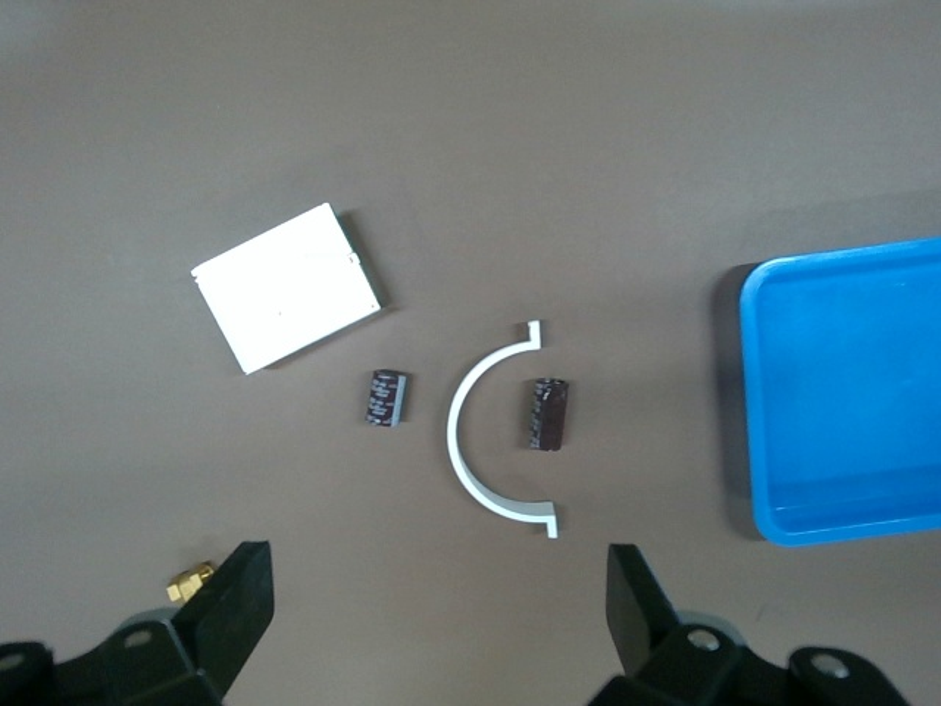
[request] How far to the side of the end effector does the white curved bracket seen at (540, 514) lie?
[reply] right 6.9 centimeters
[request] How far forward must the end effector still travel before its fingertips draw level with the white curved bracket seen at (540, 514)?
[reply] around 35.0 centimeters
